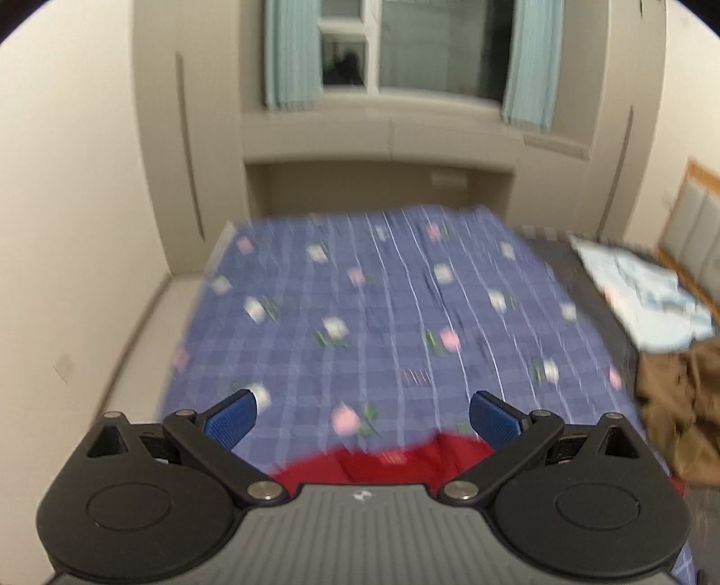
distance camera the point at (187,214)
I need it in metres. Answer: approximately 1.529 m
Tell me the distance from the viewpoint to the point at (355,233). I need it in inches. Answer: approximately 40.6 in
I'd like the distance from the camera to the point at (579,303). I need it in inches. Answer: approximately 33.8 in
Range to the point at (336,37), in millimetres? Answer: approximately 1513 mm
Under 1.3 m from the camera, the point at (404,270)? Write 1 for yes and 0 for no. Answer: 1
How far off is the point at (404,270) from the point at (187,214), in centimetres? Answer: approximately 127.7 cm
